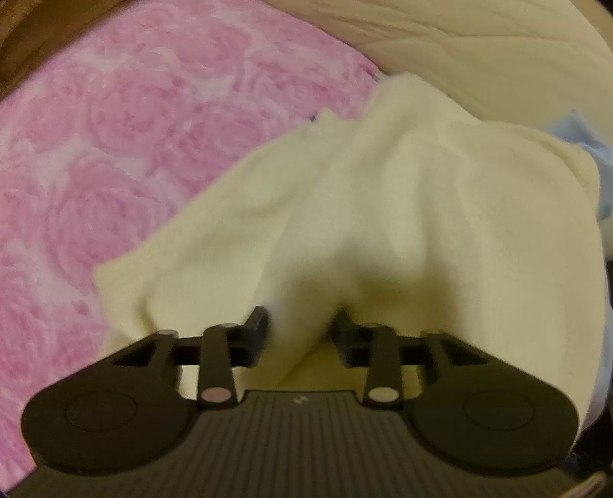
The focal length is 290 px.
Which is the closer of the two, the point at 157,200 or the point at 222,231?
the point at 222,231

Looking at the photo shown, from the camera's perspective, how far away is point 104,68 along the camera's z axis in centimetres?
23.3

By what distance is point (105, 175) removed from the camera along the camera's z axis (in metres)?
0.209

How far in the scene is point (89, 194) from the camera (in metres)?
0.202

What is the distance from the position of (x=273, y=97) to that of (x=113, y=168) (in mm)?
170

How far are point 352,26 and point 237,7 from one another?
16.6 cm

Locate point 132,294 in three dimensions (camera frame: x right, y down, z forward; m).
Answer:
(-0.117, 0.035, 0.173)

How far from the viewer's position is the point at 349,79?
29.3cm

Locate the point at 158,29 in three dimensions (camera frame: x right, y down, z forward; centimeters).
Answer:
(-18.6, -28.2, 26.0)

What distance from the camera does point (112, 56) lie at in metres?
0.239

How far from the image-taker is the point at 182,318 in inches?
6.29

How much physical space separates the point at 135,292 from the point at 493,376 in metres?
0.202

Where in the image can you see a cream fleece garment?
(364,214)

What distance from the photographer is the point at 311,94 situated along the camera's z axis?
27.6 cm

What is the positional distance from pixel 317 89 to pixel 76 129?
0.266 meters

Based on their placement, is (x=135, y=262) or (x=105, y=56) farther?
(x=105, y=56)

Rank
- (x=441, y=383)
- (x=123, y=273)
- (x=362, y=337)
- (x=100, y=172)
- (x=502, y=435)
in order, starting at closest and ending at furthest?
(x=502, y=435) → (x=441, y=383) → (x=362, y=337) → (x=123, y=273) → (x=100, y=172)

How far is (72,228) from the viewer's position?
0.631 feet

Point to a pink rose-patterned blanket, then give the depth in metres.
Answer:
(134, 134), 0.223 metres
